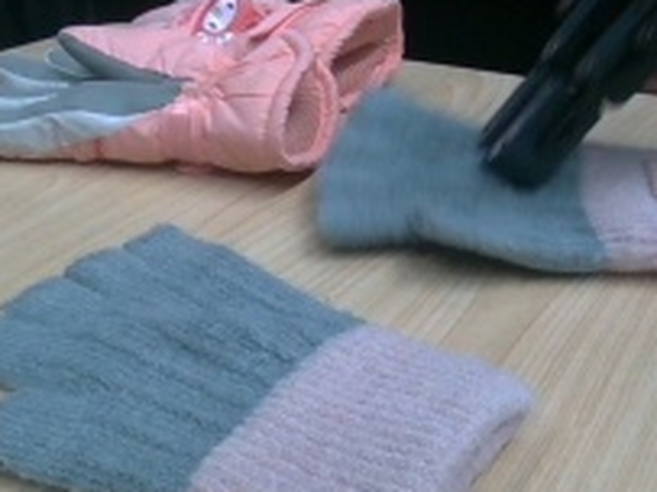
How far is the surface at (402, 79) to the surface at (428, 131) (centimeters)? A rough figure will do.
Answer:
Around 20 cm.
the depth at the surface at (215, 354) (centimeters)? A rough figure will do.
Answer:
About 20 cm from the camera.
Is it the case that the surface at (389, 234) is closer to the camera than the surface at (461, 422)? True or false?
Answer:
False
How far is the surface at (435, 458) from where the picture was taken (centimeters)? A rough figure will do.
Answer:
Roughly 15 cm.
